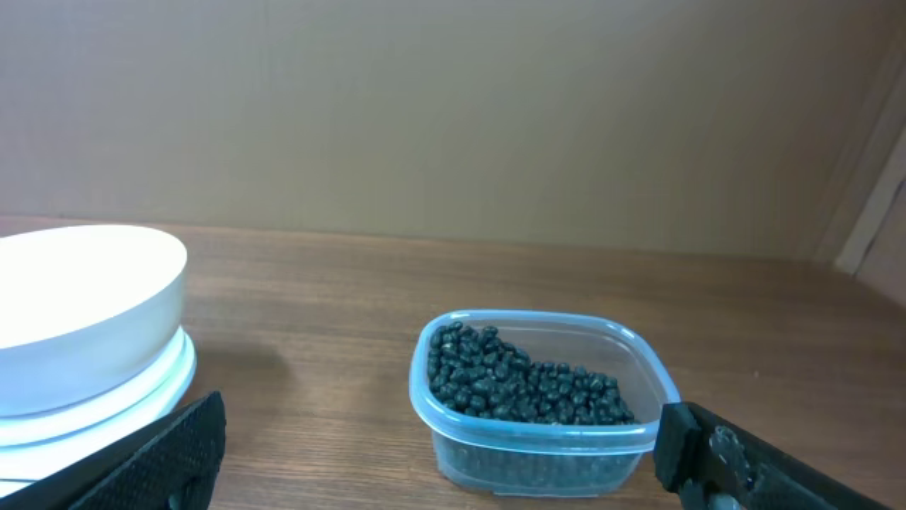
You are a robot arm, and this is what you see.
Q: does the white bowl near column 89, row 276 fall within 80 centimetres of gripper tips
A: yes
